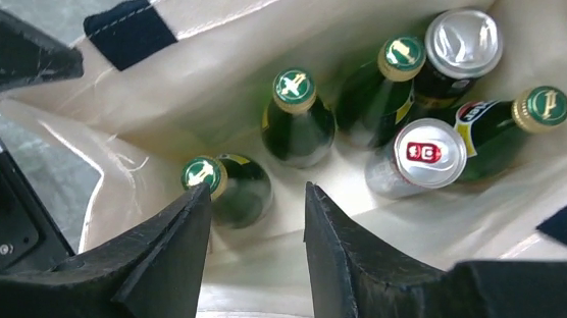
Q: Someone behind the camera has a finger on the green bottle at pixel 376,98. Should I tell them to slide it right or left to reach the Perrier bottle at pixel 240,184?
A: left
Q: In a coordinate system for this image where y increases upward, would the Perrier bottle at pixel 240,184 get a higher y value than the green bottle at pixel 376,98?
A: no
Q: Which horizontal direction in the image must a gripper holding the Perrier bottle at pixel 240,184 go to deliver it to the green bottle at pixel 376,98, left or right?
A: right
